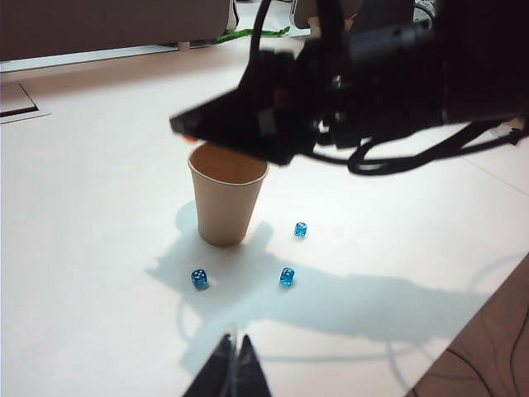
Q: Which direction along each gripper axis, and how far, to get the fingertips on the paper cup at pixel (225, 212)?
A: left by 37 mm; down by 103 mm; forward by 238 mm
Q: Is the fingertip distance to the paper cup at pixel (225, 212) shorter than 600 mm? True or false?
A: true
